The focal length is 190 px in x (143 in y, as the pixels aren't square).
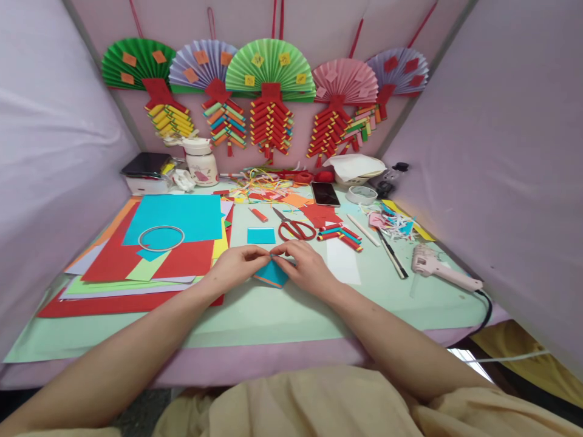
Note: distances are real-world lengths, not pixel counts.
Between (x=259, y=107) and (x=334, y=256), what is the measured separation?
1.641 feet

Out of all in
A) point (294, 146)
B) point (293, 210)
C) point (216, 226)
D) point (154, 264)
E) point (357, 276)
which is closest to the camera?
point (154, 264)

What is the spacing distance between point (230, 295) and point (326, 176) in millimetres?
539

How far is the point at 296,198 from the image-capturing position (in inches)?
23.56

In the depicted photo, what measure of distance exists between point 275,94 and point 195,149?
10.24 inches

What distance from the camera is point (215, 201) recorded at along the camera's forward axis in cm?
51.8

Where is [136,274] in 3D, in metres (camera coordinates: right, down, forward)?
(-0.278, 0.133, 0.325)

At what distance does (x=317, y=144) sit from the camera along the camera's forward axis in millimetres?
612

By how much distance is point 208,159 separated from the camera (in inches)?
20.95

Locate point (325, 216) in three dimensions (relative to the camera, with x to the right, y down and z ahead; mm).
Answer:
(93, -8, 547)

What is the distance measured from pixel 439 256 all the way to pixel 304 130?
0.554m

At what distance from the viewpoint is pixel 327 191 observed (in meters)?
0.716

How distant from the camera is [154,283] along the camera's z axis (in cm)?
31.3

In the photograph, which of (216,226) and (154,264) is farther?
(216,226)

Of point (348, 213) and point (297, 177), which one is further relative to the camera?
point (297, 177)

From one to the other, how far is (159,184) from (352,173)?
577mm

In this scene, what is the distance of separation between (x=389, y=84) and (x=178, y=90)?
0.504 metres

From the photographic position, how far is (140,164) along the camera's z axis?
546 millimetres

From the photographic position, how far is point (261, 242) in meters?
0.431

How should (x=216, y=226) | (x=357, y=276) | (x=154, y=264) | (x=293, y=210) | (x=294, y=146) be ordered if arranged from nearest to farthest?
1. (x=154, y=264)
2. (x=357, y=276)
3. (x=216, y=226)
4. (x=293, y=210)
5. (x=294, y=146)

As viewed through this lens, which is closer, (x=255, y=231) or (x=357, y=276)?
(x=357, y=276)

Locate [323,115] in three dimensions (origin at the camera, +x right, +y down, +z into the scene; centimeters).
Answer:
(8.4, -37.2, 53.9)

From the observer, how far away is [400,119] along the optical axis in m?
0.610
